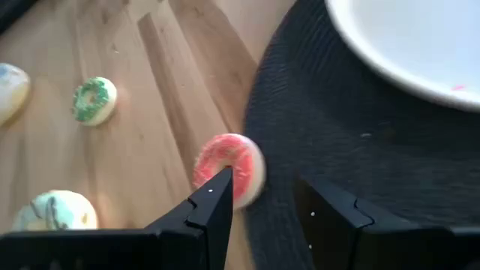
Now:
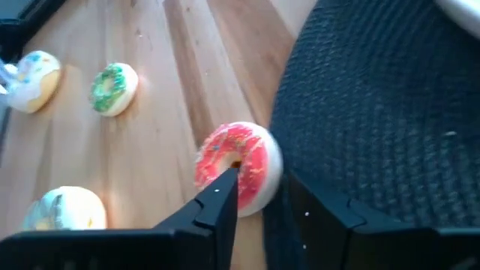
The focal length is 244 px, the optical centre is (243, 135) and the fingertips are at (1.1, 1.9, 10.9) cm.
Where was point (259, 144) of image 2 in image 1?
[247, 152]
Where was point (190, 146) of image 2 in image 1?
[174, 150]
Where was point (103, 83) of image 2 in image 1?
[84, 96]
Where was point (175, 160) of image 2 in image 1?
[161, 164]
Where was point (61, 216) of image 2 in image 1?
[57, 215]
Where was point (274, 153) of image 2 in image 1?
[258, 159]
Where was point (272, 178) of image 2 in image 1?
[257, 179]
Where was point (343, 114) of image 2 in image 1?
[297, 125]
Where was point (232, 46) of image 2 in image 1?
[204, 64]
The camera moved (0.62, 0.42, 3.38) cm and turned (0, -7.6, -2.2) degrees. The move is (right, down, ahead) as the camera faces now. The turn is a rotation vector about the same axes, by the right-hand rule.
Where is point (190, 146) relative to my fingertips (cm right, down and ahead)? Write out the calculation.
Match in image 1: (174, 150)
Lens distortion: small
Without the rotation = (174, 150) rotated by (0, 7.6, 2.2) degrees = (207, 148)
Parallax in x = 207 − 190 = 17 px
Pixels from centre = 207 − 243 = -36 px
Depth = (focal length × move right − pixels from centre × move ahead) ÷ parallax = (244 × 0.62 − (-36) × 3.38) ÷ 17 = (151.28 − (-121.68)) ÷ 17 = 272.96 ÷ 17 = 16.1 cm
Right of the camera = (x − centre x) × depth ÷ focal length = (190 − 243) × 16.1 ÷ 244 = -3.5 cm
Down from the camera = (y − centre y) × depth ÷ focal length = (146 − 135) × 16.1 ÷ 244 = 0.7 cm
From the fingertips = (right, down, depth) − fingertips = (-3.5, 0.7, 16.1) − (1.1, 1.9, 10.9) = (-4.6, -1.2, 5.2) cm
Between the fingers? no
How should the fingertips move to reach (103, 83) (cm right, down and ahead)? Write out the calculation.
Match in image 1: (84, 96)
Lens distortion: small
Without the rotation = (84, 96) rotated by (0, 7.6, 2.2) degrees = (128, 94)
Parallax in x = 128 − 103 = 25 px
Pixels from centre = 128 − 243 = -115 px
Depth = (focal length × move right − pixels from centre × move ahead) ÷ parallax = (244 × 0.62 − (-115) × 3.38) ÷ 25 = (151.28 − (-388.7)) ÷ 25 = 539.98 ÷ 25 = 21.6 cm
Right of the camera ≈ -12.6 cm
Down from the camera ≈ -4.7 cm
From the fingertips = (right, down, depth) − fingertips = (-12.6, -4.7, 21.6) − (1.1, 1.9, 10.9) = (-13.7, -6.6, 10.7) cm
Between the fingers? no
